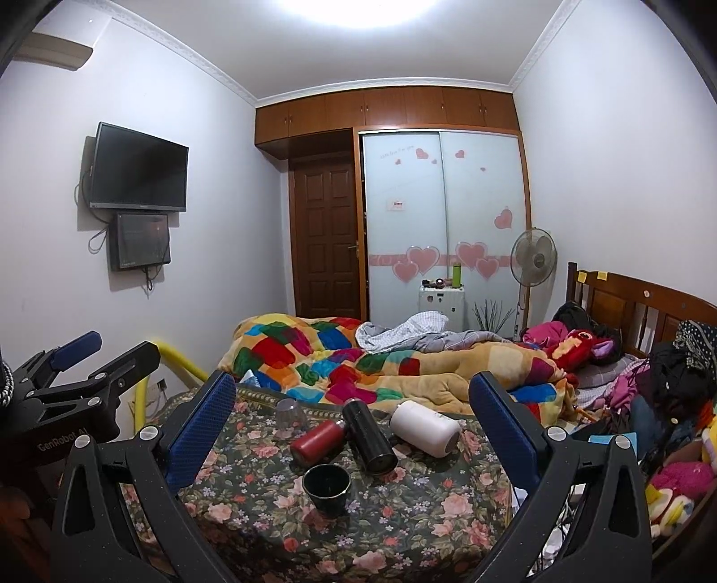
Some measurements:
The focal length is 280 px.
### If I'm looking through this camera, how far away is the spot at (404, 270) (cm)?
About 235.0 cm.

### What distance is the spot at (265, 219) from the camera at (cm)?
Looks like 269.3 cm.

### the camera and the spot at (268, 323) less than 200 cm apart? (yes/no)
yes

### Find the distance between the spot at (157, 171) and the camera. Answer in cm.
115.9 cm from the camera.

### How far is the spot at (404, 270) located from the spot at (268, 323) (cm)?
I'd say 144.5 cm.

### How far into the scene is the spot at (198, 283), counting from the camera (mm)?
Its depth is about 1715 mm.

